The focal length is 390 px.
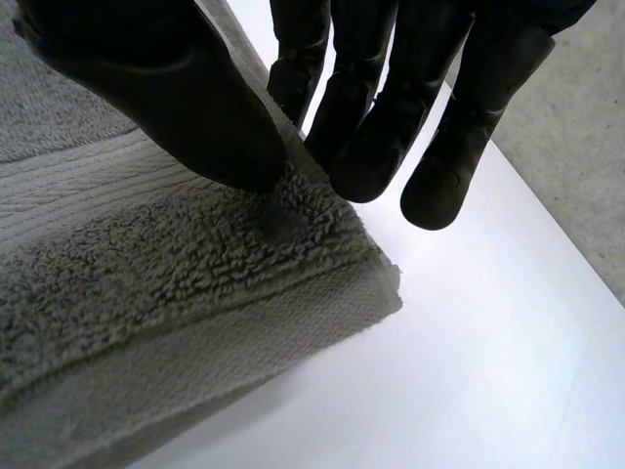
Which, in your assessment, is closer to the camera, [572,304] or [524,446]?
[524,446]

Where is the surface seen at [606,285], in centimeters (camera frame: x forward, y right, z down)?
(52.5, 41.1, 7.5)

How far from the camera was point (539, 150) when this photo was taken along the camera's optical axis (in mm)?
537

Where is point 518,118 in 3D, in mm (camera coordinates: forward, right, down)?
(544, 298, -160)

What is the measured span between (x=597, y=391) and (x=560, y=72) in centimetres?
39.1

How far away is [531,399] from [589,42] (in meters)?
0.443

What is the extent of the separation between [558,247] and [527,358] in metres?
0.244

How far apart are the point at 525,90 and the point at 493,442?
0.472m

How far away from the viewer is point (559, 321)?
0.376m

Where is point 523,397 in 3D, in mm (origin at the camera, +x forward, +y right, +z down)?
(285, 160, 124)

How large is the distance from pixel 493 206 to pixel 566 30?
252 mm

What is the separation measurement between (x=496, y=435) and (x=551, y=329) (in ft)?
0.509

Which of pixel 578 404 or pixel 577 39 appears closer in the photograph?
pixel 578 404

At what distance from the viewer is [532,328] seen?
1.119 feet

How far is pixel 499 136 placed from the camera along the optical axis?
0.566m

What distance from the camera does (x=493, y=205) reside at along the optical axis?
456mm

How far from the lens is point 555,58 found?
0.499 metres

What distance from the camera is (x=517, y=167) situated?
1.842 ft

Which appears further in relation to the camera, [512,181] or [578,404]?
[512,181]

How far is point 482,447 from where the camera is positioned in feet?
0.779

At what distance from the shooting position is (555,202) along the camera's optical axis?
0.540 meters
